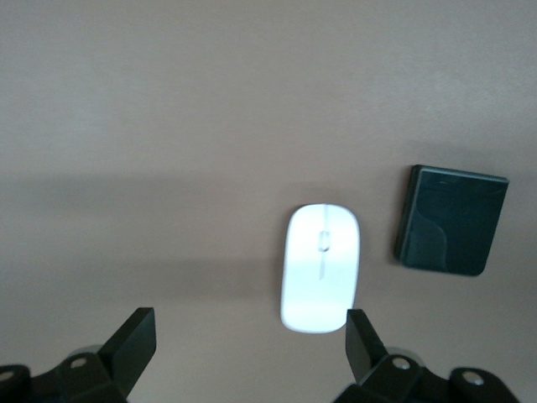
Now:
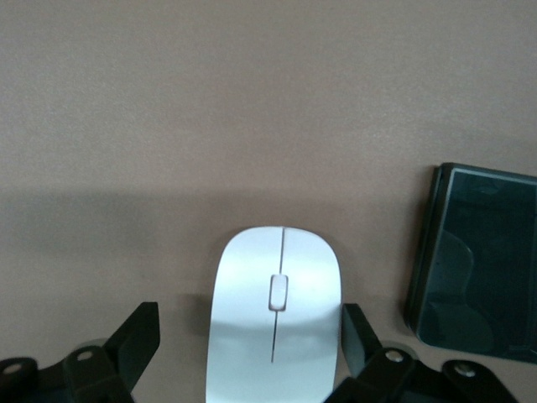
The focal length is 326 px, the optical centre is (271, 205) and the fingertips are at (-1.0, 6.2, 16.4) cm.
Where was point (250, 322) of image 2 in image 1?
[308, 257]
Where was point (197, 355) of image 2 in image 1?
[269, 286]
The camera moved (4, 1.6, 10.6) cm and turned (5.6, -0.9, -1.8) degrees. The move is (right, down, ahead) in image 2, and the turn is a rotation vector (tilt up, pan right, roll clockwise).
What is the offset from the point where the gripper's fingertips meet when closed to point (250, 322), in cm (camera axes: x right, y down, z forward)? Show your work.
Match in image 1: (308, 257)
Lens distortion: small
Corrected for the turn = (308, 257) rotated by (-5.6, 0.9, 1.8) degrees = (312, 292)
Shift in x = 312 - 250 = 62 px
Pixels from centre = 312 - 271 = 41 px
Depth = (focal length * move right - pixels from centre * move ahead) / shift = (326 * 4 - 41 * 10.6) / 62 = (1304 - 434.6) / 62 = 869.4 / 62 = 14.0 cm
Right of the camera = (x - centre x) * depth / focal length = (250 - 271) * 14.0 / 326 = -0.9 cm
Down from the camera = (y - centre y) * depth / focal length = (322 - 205) * 14.0 / 326 = 5.0 cm
From the fingertips = (right, down, depth) - fingertips = (-0.9, 5.0, 14.0) - (-1.0, 6.2, 16.4) = (0.1, -1.2, -2.4) cm
Is that point where the fingertips would close? maybe
